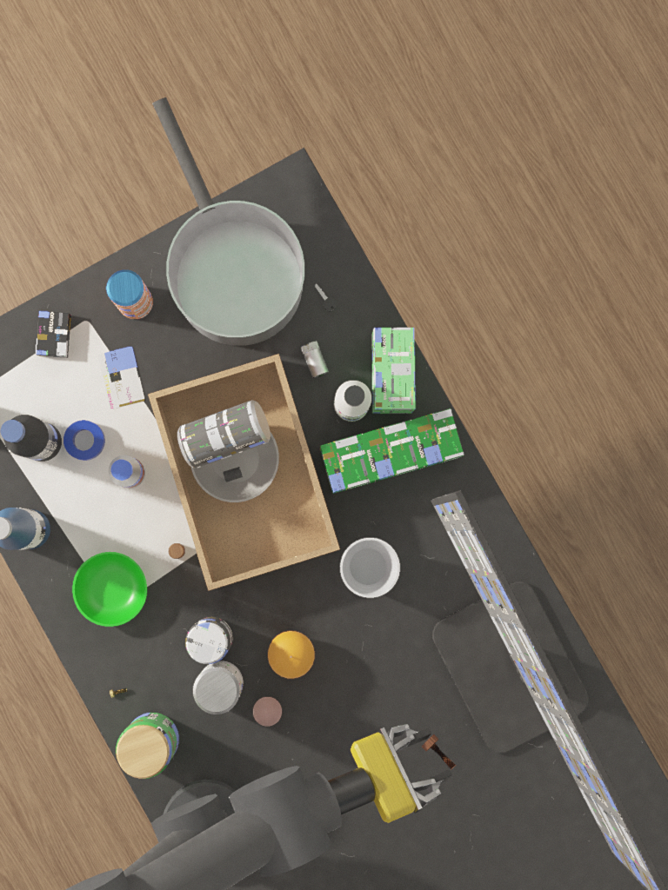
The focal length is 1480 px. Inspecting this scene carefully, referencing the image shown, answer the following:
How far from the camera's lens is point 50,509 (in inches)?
87.72

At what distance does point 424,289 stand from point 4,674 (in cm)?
116.1

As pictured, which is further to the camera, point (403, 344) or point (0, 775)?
point (0, 775)

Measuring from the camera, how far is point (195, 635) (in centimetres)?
210.5

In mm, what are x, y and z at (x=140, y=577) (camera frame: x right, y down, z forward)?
(-288, 197, 2205)

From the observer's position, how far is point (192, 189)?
84.46 inches

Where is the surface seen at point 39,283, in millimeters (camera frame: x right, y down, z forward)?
(-606, -332, 3049)

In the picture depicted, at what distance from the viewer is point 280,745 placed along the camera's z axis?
2.213 m

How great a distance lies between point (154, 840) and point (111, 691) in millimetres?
891

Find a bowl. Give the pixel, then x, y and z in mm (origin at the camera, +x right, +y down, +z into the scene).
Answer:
(110, 588), at (-336, 216, 2218)

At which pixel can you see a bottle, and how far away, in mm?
(126, 471), 2127 mm

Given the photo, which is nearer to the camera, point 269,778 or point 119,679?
point 269,778

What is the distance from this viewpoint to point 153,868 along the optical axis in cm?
178.6

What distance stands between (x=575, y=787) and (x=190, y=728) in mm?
582

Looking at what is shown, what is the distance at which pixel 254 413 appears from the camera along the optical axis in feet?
6.954

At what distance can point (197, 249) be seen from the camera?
2.253 metres

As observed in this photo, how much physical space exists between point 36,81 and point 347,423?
50.08 inches

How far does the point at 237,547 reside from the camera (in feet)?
7.307

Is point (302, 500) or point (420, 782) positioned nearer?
point (420, 782)
